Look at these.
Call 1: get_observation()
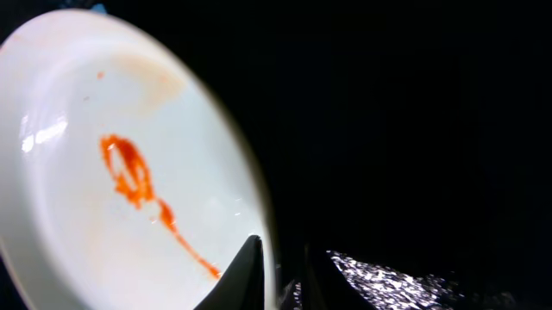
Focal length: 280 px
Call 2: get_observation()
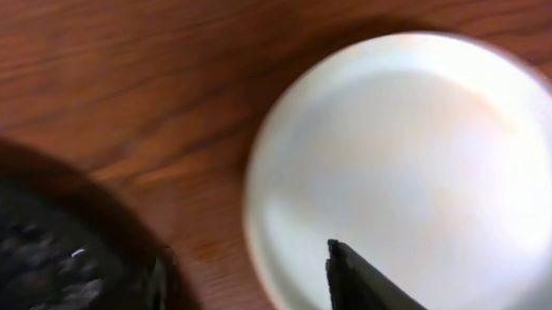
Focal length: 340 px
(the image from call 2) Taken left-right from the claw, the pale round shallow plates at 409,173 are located 0.103 m to the right.
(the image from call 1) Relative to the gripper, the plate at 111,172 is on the left.
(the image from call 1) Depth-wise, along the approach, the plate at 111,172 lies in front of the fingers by 0.049 m.
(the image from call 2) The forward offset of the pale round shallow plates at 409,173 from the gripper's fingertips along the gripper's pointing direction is 0.110 m.
